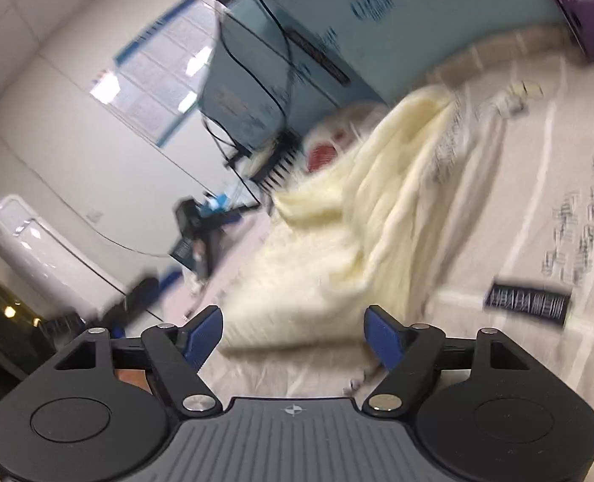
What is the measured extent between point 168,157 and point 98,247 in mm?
848

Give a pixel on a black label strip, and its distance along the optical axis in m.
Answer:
(529, 303), 0.121 m

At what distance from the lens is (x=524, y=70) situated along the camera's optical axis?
191mm

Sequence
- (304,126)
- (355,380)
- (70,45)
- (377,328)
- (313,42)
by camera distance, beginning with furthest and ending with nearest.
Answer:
(70,45) → (304,126) → (313,42) → (355,380) → (377,328)

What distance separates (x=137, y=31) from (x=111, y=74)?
1.324ft

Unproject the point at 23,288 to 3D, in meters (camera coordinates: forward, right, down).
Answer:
(1.769, -2.132, 0.382)

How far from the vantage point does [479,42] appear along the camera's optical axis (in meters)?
0.213

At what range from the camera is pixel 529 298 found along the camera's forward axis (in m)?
0.123

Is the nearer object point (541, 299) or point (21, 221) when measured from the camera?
point (541, 299)

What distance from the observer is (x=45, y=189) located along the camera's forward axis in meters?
1.797

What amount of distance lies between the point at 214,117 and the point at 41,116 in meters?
2.042

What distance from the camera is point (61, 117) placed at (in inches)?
68.28

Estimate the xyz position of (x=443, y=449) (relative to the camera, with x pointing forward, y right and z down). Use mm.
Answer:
(43, 26, 37)

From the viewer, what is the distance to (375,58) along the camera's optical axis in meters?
0.295

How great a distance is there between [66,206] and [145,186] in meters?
0.668

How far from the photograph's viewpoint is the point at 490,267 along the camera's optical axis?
0.155 m

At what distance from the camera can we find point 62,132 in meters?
1.757

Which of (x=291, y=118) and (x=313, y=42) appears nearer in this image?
(x=313, y=42)
